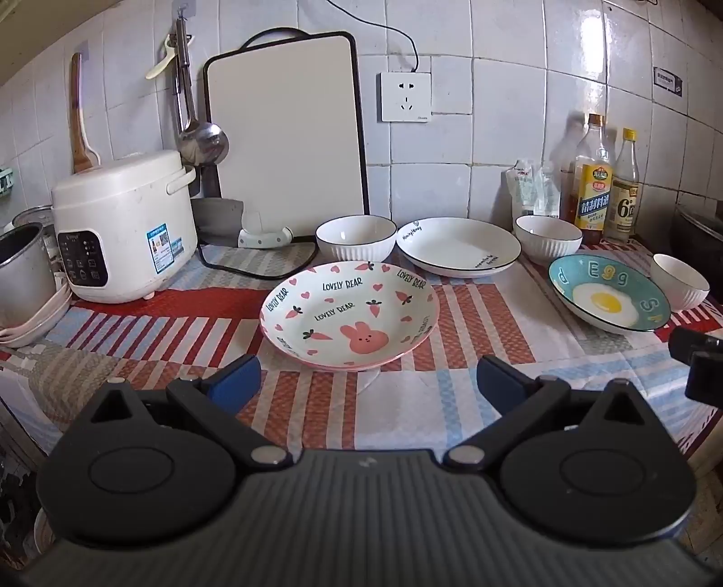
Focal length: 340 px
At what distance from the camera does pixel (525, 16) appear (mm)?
422 mm
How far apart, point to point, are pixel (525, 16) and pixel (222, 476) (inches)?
28.2 in
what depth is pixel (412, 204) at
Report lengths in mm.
622 mm
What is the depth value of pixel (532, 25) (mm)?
429 mm
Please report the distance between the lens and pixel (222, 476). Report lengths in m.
0.051 m
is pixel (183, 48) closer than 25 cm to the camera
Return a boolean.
false
